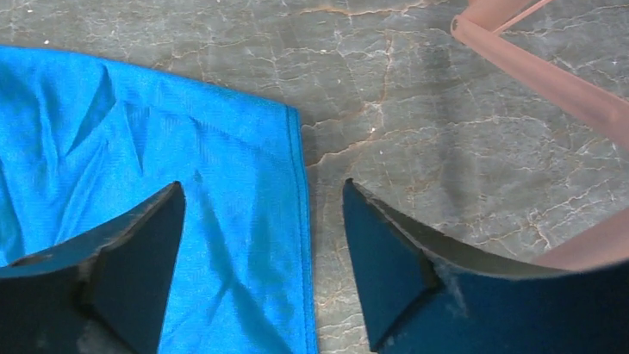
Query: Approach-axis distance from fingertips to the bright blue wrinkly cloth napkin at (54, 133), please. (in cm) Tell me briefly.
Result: Still 7.4 centimetres.
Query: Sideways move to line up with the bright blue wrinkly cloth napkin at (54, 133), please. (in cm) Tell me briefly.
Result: That's 13.3 centimetres left.
